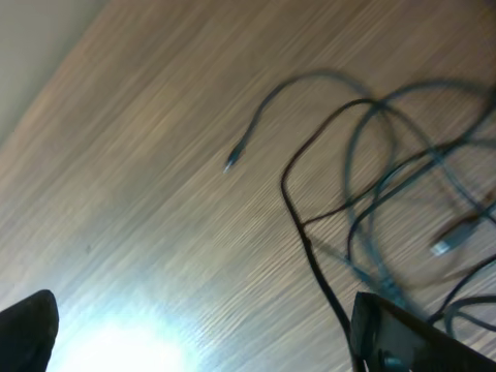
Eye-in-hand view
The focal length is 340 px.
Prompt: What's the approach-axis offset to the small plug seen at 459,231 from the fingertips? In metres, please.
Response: ~0.15 m.

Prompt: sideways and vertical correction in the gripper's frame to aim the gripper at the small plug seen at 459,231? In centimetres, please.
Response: Right 19 cm, down 7 cm.

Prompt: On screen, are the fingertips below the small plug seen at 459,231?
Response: Yes.

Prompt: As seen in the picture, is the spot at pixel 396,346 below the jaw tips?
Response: Yes.

